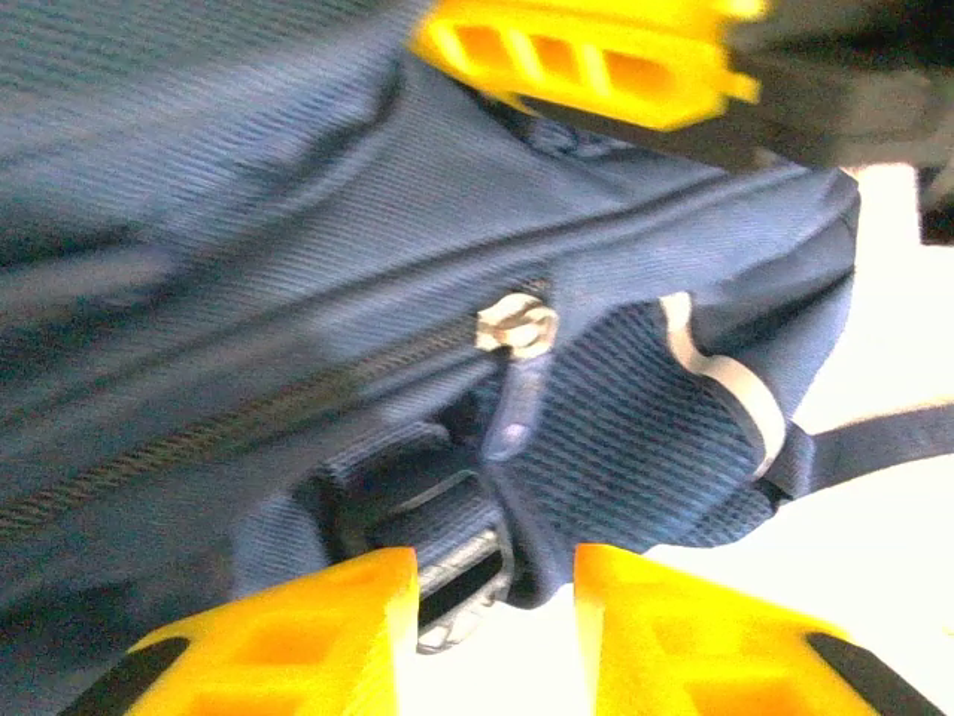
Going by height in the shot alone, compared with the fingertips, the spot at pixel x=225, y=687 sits lower.
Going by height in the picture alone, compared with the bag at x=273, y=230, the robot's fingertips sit lower.
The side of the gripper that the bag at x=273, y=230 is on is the left.
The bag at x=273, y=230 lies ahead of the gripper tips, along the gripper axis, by 0.012 m.
